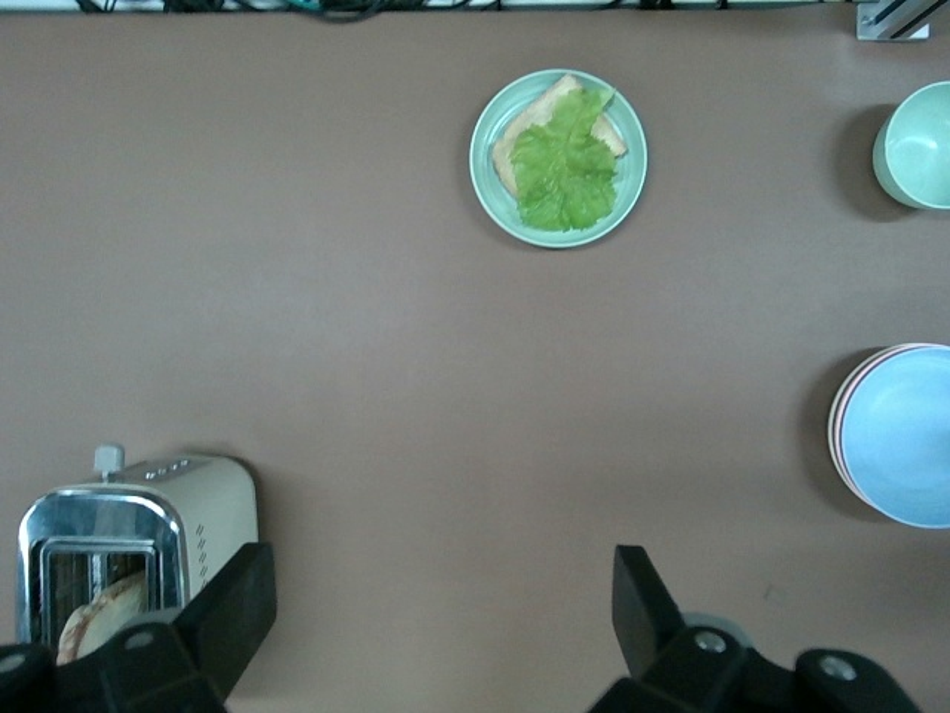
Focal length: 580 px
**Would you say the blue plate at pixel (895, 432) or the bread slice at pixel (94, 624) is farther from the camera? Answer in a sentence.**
Measured from the camera, the farther of the blue plate at pixel (895, 432) and the bread slice at pixel (94, 624) is the blue plate.

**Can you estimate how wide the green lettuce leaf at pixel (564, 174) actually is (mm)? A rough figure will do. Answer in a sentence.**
Edge to edge, the green lettuce leaf at pixel (564, 174) spans 112 millimetres.

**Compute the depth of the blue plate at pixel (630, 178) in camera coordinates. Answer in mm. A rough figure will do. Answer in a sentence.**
The distance between the lens and the blue plate at pixel (630, 178) is 656 millimetres.

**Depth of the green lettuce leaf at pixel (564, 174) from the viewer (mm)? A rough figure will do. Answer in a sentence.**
The green lettuce leaf at pixel (564, 174) sits 642 millimetres from the camera.

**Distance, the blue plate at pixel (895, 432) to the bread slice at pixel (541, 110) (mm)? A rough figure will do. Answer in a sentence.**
From the blue plate at pixel (895, 432) to the bread slice at pixel (541, 110) it is 553 millimetres.

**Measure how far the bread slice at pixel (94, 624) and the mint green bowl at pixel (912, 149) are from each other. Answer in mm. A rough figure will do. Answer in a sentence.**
Between the bread slice at pixel (94, 624) and the mint green bowl at pixel (912, 149), the distance is 955 millimetres.

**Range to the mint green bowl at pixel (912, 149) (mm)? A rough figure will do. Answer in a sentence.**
The camera sees the mint green bowl at pixel (912, 149) at a depth of 654 millimetres.

